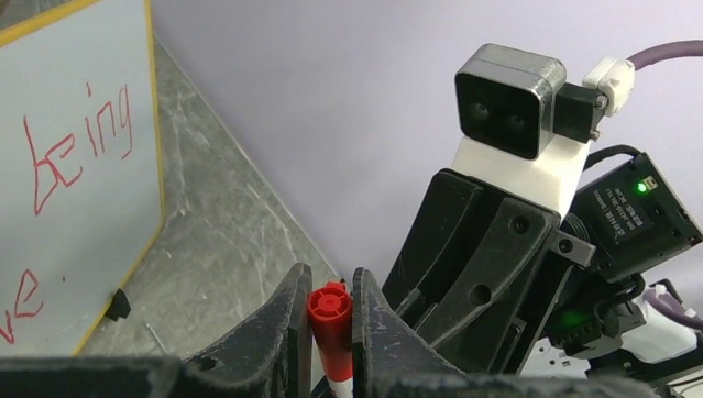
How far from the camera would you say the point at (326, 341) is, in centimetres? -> 12.8 centimetres
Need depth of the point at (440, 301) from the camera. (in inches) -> 7.5 inches
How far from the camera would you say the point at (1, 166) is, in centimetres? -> 28.5 centimetres
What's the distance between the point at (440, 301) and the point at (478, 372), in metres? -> 0.038 metres
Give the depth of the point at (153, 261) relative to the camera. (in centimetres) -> 56.0 centimetres
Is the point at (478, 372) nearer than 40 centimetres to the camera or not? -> Yes
